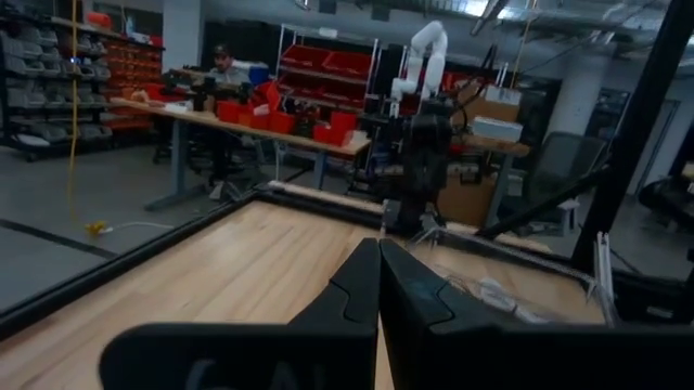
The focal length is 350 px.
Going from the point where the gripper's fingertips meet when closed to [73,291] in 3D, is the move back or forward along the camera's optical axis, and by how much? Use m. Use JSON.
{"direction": "forward", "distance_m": 0.290}

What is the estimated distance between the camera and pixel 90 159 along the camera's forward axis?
138.10 inches

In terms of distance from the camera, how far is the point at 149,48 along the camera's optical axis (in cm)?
428.0

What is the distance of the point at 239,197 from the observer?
30.32 inches

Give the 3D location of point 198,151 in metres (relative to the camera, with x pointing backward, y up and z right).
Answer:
(-3.556, 0.480, -1.528)

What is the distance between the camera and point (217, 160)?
10.751ft

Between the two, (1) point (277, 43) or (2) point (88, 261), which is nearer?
(2) point (88, 261)

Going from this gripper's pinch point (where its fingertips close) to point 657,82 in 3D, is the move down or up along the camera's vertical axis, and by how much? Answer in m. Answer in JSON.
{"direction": "up", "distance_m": 0.225}

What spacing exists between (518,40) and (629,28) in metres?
1.247

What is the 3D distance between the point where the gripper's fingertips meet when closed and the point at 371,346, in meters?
0.075

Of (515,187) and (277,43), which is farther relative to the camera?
(277,43)

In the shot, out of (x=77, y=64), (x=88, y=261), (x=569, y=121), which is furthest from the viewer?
(x=569, y=121)

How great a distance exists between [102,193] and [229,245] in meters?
2.824

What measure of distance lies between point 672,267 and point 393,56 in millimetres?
3603

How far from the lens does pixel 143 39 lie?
4202 mm

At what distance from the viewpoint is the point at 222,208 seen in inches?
27.99

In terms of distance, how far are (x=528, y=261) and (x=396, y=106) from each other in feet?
6.234

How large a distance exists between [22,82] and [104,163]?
909mm

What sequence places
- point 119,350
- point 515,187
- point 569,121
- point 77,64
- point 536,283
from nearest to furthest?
point 119,350 → point 536,283 → point 515,187 → point 77,64 → point 569,121

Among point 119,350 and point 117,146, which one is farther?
point 117,146

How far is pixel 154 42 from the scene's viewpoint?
14.362 ft

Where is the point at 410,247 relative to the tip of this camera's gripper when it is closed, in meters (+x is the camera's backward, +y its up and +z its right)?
(-0.617, -0.083, 0.116)

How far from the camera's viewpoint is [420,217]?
0.771 m

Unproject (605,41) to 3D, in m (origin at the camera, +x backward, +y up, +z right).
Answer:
(-4.407, 1.990, 3.250)

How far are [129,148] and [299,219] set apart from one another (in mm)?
4254

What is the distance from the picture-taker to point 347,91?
4201mm

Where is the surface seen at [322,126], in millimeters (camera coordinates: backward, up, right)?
(-2272, 466, -174)
